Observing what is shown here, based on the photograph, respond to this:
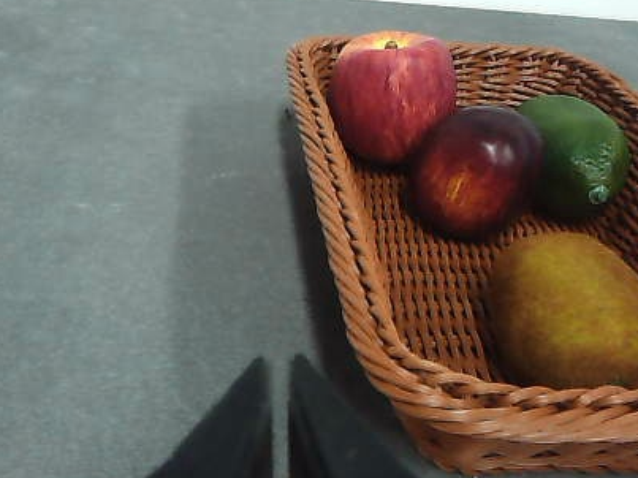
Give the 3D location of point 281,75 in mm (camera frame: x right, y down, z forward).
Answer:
(-28, -121, 525)

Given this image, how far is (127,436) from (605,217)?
0.265 m

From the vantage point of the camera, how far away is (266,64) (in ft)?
1.771

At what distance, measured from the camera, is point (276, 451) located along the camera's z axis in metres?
0.252

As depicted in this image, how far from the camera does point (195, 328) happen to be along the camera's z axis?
0.968 ft

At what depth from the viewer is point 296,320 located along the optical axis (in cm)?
30.8

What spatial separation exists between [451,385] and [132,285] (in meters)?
0.161

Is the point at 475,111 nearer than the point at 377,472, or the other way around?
the point at 377,472

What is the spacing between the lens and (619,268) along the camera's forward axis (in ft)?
0.893

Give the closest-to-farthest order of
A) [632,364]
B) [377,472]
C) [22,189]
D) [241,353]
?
[377,472] → [632,364] → [241,353] → [22,189]

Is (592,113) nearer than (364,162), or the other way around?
(592,113)

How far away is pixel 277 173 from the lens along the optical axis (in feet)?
1.337

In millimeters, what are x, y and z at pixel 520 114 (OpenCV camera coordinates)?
(95, -59, 345)

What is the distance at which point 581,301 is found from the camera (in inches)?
10.10

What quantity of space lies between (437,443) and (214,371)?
0.289ft

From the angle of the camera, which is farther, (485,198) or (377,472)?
(485,198)

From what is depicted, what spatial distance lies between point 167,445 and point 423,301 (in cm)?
12.8

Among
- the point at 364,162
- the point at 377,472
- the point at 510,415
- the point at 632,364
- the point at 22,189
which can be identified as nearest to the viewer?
the point at 377,472

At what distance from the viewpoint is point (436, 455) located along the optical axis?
24.8cm

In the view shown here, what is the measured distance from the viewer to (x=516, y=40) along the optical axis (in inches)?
26.19

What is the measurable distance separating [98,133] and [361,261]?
0.235 metres

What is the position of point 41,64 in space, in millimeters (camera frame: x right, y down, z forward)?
(-193, -122, 489)

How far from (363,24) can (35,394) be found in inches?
19.00
